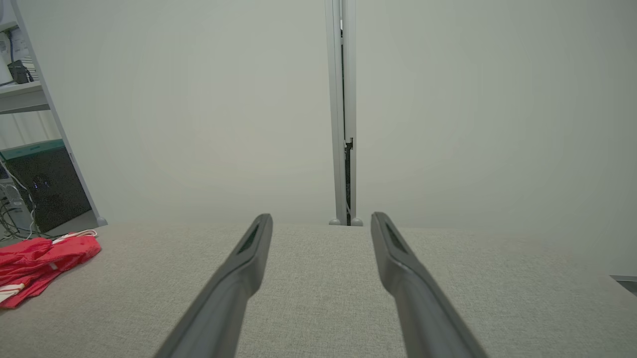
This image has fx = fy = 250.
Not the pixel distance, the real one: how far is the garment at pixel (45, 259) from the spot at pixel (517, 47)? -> Approximately 100.5cm
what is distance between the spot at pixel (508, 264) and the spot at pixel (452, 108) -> Approximately 41.2cm
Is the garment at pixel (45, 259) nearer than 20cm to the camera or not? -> No
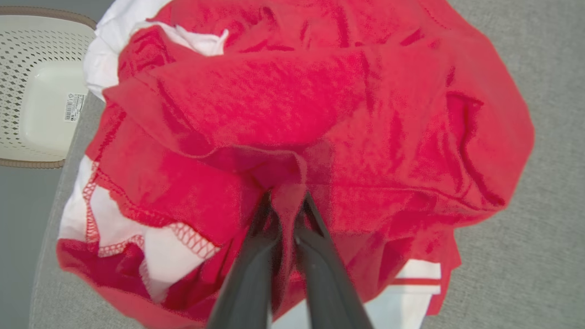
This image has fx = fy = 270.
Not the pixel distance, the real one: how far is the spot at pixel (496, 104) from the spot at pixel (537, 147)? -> Approximately 5.6cm
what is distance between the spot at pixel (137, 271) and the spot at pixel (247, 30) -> Approximately 13.5cm
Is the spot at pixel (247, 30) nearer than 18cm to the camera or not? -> Yes
